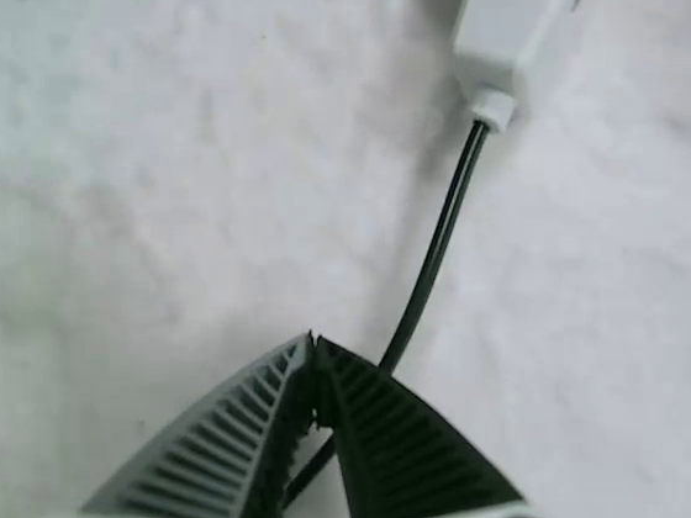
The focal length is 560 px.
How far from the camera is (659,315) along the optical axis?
0.420 feet

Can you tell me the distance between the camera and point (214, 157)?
15.8cm

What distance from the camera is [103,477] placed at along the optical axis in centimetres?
15.2

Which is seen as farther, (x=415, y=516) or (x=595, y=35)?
(x=595, y=35)

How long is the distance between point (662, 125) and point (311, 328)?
0.325ft

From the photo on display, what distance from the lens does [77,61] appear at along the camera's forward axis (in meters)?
0.173

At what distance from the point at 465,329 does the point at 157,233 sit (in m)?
0.089

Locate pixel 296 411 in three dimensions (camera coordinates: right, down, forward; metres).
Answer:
(-0.010, 0.031, 0.113)

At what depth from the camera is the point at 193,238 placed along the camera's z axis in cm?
15.6

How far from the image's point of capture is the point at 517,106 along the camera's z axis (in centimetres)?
13.5

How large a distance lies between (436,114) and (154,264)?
8.8 centimetres

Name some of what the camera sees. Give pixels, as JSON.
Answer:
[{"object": "thin black cord", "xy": [434, 258]}]

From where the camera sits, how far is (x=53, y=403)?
0.158 metres

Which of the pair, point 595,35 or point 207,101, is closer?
point 595,35

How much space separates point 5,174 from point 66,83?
3.4 cm

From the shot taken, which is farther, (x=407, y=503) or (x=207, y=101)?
(x=207, y=101)

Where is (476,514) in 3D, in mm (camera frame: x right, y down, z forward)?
(18, 35, 77)

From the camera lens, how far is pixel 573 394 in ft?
0.426
